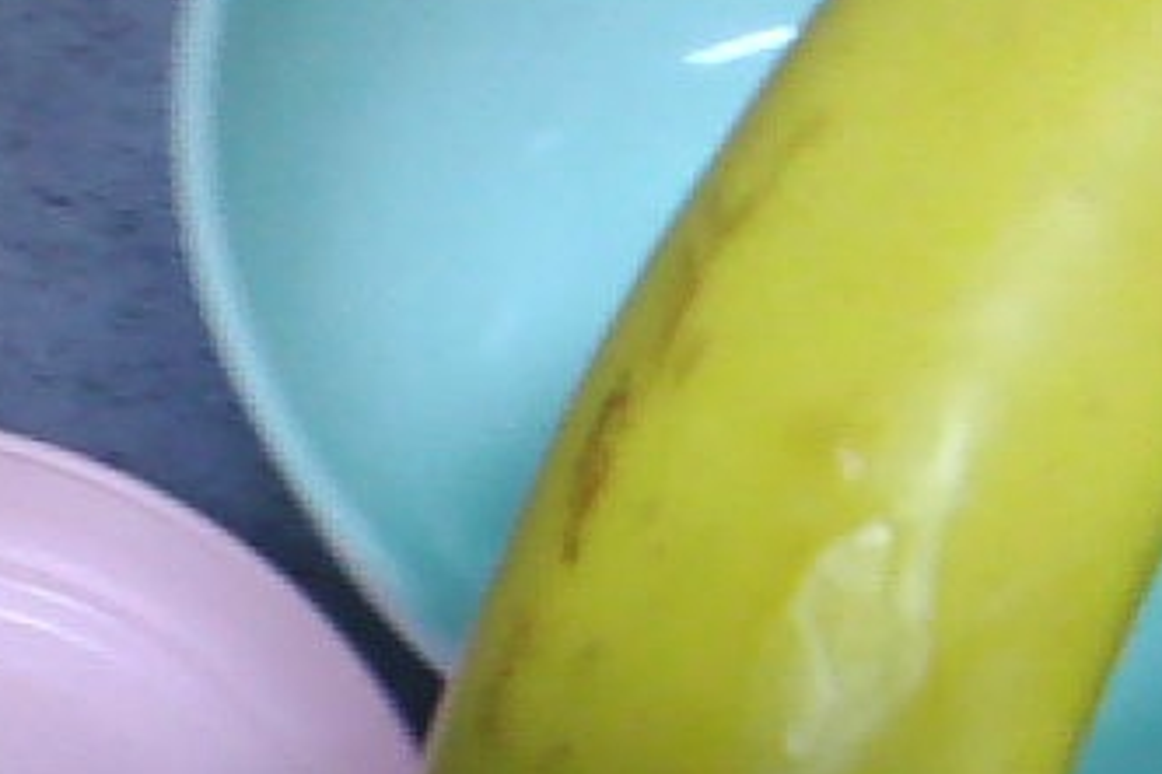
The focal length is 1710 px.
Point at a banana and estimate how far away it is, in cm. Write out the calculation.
Location: (932, 358)
Edges: (528, 511), (1083, 725)
Span in pixels = √((1083 - 528)² + (725 - 511)²) = 595 px
True span ≈ 3.5 cm
Distance = focal length · true span / span in pixels = 1710 · 3.5 / 595 = 10.1 cm
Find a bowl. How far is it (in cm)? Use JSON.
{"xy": [467, 61], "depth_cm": 28.2}
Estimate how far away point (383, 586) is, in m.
0.193
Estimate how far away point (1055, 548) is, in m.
0.096
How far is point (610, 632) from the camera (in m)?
0.094
